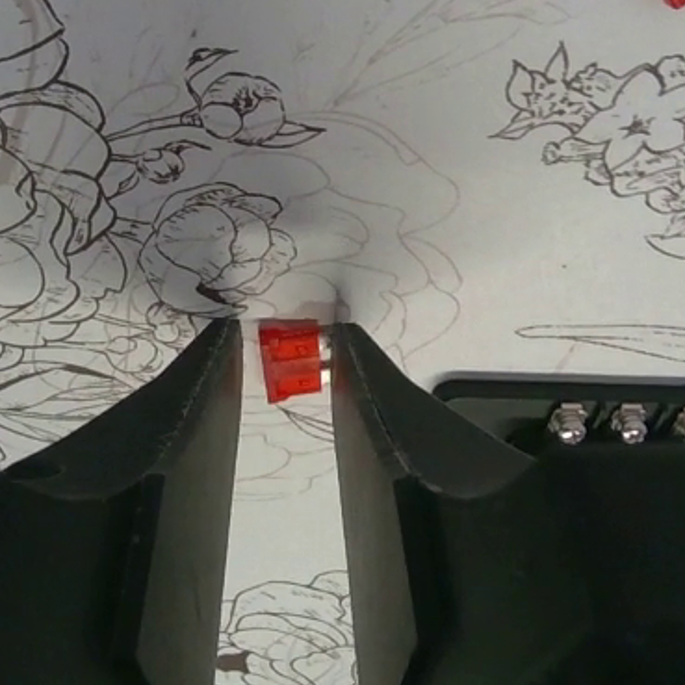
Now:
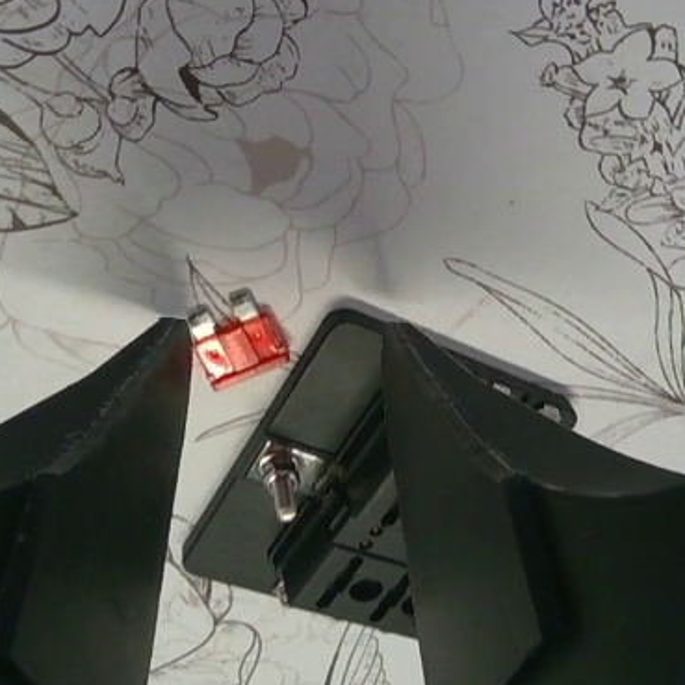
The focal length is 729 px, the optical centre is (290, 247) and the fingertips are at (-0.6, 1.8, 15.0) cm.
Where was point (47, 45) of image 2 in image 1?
[83, 313]
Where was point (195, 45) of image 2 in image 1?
[199, 267]
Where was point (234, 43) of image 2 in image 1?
[231, 253]
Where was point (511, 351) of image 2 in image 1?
[633, 370]
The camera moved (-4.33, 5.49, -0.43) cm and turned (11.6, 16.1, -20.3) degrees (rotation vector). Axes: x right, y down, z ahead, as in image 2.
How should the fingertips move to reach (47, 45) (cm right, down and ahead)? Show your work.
In image 1: (83, 313)
Lens distortion: small
Without the rotation = (83, 313) rotated by (-11.6, -16.1, 20.3) degrees = (-213, 353)
Parallax in y = 353 - 45 = 308 px
Pixels from centre = 353 - 247 = 106 px
Depth = (focal length * move down - pixels from centre * move ahead) / parallax = (729 * 5.49 - 106 * (-0.43)) / 308 = (4002.21 - (-45.58)) / 308 = 4047.79 / 308 = 13.1 cm
Right of the camera = (x - centre x) * depth / focal length = (47 - 290) * 13.1 / 729 = -4.4 cm
Down from the camera = (y - centre y) * depth / focal length = (45 - 247) * 13.1 / 729 = -3.6 cm
From the fingertips = (right, down, depth) - fingertips = (-4.4, -3.6, 13.1) - (-0.6, 1.8, 15.0) = (-3.8, -5.4, -1.9) cm
Would closing now pinch that exact spot? no
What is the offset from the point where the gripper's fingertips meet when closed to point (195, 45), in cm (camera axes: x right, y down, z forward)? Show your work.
In image 1: (199, 267)
Lens distortion: small
Without the rotation = (199, 267) rotated by (-11.6, -16.1, 20.3) degrees = (-53, 347)
Parallax in y = 347 - 45 = 302 px
Pixels from centre = 347 - 247 = 100 px
Depth = (focal length * move down - pixels from centre * move ahead) / parallax = (729 * 5.49 - 100 * (-0.43)) / 302 = (4002.21 - (-43)) / 302 = 4045.21 / 302 = 13.4 cm
Right of the camera = (x - centre x) * depth / focal length = (195 - 290) * 13.4 / 729 = -1.7 cm
Down from the camera = (y - centre y) * depth / focal length = (45 - 247) * 13.4 / 729 = -3.7 cm
From the fingertips = (right, down, depth) - fingertips = (-1.7, -3.7, 13.4) - (-0.6, 1.8, 15.0) = (-1.1, -5.5, -1.6) cm
Would closing now pinch that exact spot? no
